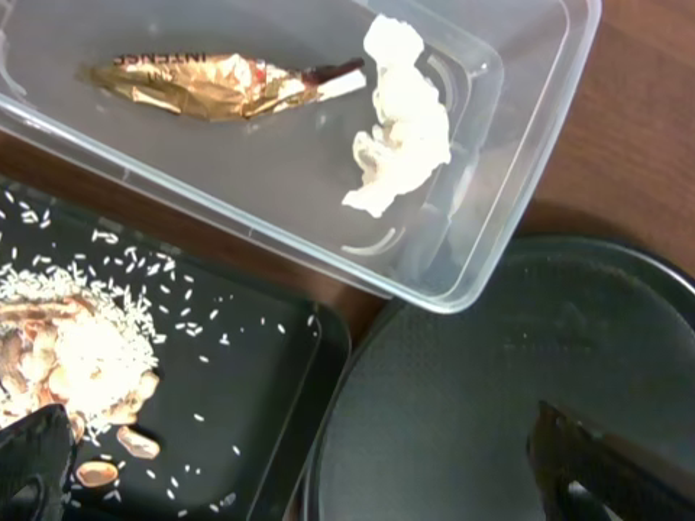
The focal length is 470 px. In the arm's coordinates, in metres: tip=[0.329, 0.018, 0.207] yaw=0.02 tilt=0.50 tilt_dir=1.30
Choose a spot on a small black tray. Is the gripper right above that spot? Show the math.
Small black tray: at (277, 333)
Going straight down, the gripper lands at: (251, 318)
Gap right in the image: about 0.017 m
Gap up in the image: about -0.010 m
Image right, in the arm's axes = (cos(yaw), sin(yaw)) = (cos(0.02), sin(0.02)) = (1.000, 0.020)
Image up, in the arm's axes = (-sin(yaw), cos(yaw)) = (-0.020, 1.000)
Move = gap right * image right + gap up * image up = 0.017 * (1.000, 0.020) + (-0.010) * (-0.020, 1.000) = (0.017, -0.010) m
Target = tip + move = (0.329, 0.018) + (0.017, -0.010) = (0.346, 0.008) m
Distance to move = sqrt(0.017^2 + (-0.010)^2) = 0.01972 m
Lined up (within 0.02 m)? 0.01972 < 0.02, so yes
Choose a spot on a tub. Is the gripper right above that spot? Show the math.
Tub: at (507, 217)
Going straight down, the gripper lands at: (251, 318)
Gap right in the image: about 0.117 m
Gap up in the image: about 0.059 m
Image right, in the arm's axes = (cos(yaw), sin(yaw)) = (cos(0.02), sin(0.02)) = (1.000, 0.020)
Image up, in the arm's axes = (-sin(yaw), cos(yaw)) = (-0.020, 1.000)
Move = gap right * image right + gap up * image up = 0.117 * (1.000, 0.020) + 0.059 * (-0.020, 1.000) = (0.116, 0.061) m
Target = tip + move = (0.329, 0.018) + (0.116, 0.061) = (0.445, 0.079) m
Distance to move = sqrt(0.116^2 + 0.061^2) = 0.131 m
Lined up (within 0.02 m)? 0.131 >= 0.02, so no
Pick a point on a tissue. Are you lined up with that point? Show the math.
Tissue: at (398, 122)
Going straight down, the gripper lands at: (251, 318)
Gap right in the image: about 0.081 m
Gap up in the image: about 0.118 m
Image right, in the arm's axes = (cos(yaw), sin(yaw)) = (cos(0.02), sin(0.02)) = (1.000, 0.020)
Image up, in the arm's axes = (-sin(yaw), cos(yaw)) = (-0.020, 1.000)
Move = gap right * image right + gap up * image up = 0.081 * (1.000, 0.020) + 0.118 * (-0.020, 1.000) = (0.079, 0.120) m
Target = tip + move = (0.329, 0.018) + (0.079, 0.120) = (0.408, 0.138) m
Distance to move = sqrt(0.079^2 + 0.120^2) = 0.144 m
Lined up (within 0.02 m)? 0.144 >= 0.02, so no
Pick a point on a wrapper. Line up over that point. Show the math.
Wrapper: at (204, 84)
Going straight down, the gripper lands at: (251, 318)
Gap right in the image: about -0.031 m
Gap up in the image: about 0.141 m
Image right, in the arm's axes = (cos(yaw), sin(yaw)) = (cos(0.02), sin(0.02)) = (1.000, 0.020)
Image up, in the arm's axes = (-sin(yaw), cos(yaw)) = (-0.020, 1.000)
Move = gap right * image right + gap up * image up = -0.031 * (1.000, 0.020) + 0.141 * (-0.020, 1.000) = (-0.034, 0.140) m
Target = tip + move = (0.329, 0.018) + (-0.034, 0.140) = (0.295, 0.158) m
Distance to move = sqrt((-0.034)^2 + 0.140^2) = 0.144 m
Already lined up (within 0.02 m)? 0.144 >= 0.02, so no
